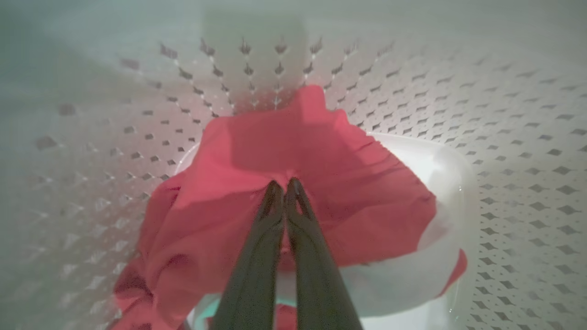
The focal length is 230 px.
The photo places the point at [175, 107] at a depth of 11.5cm.
In camera coordinates, the point at [521, 257] has a depth of 14.2cm.
Compared with the point at [163, 68], the point at [203, 120] is farther from the lens by 5.1cm.
The vector from the point at [75, 133] to the point at [175, 107] has a length of 4.3cm.
In camera coordinates, the point at [75, 133] has a depth of 9.6cm.
The estimated depth of the point at [258, 63] from the camera is 8.7cm.
